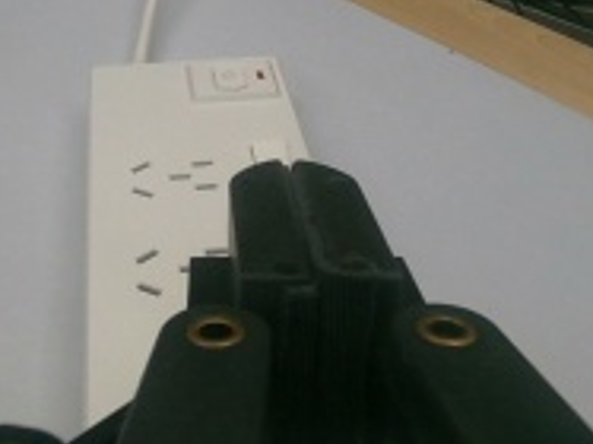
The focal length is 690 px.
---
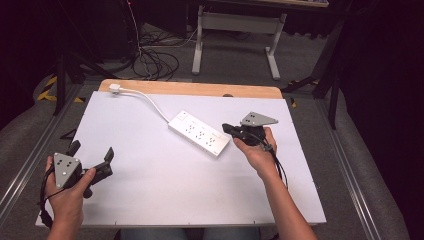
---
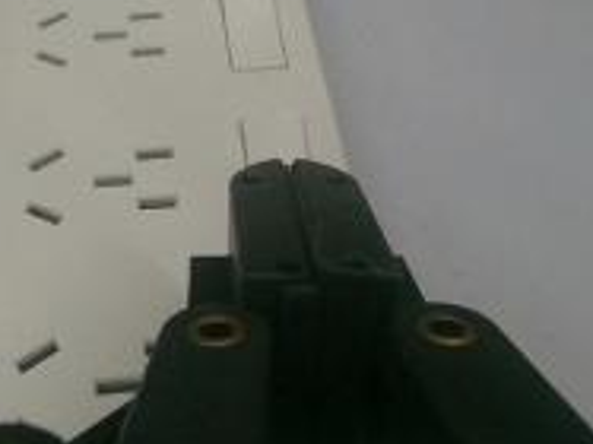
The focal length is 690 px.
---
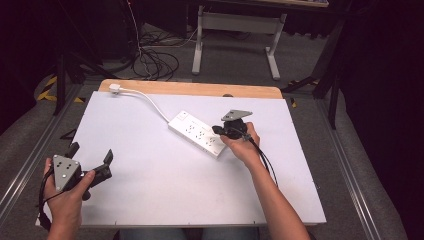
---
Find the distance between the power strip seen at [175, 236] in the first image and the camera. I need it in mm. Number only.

236

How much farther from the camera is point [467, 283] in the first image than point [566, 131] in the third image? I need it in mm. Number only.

67

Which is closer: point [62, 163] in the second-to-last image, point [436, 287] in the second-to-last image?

point [62, 163] in the second-to-last image

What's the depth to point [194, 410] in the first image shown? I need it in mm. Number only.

61

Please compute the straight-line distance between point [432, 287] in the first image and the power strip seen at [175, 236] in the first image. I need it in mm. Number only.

98

